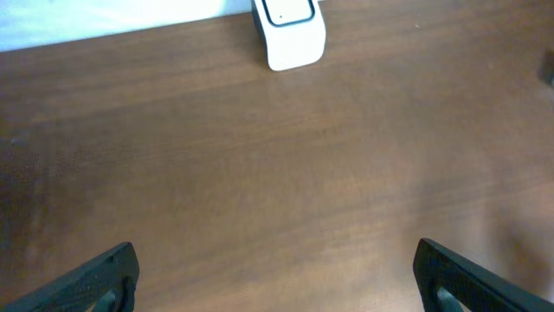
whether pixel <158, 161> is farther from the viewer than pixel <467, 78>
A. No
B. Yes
A.

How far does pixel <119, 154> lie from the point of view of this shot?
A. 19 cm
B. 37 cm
B.

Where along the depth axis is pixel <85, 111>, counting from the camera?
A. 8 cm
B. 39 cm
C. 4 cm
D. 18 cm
B.

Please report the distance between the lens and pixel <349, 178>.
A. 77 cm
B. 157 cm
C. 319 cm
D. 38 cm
D.

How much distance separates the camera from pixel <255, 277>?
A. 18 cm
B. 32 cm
B.

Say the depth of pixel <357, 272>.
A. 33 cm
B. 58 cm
A.

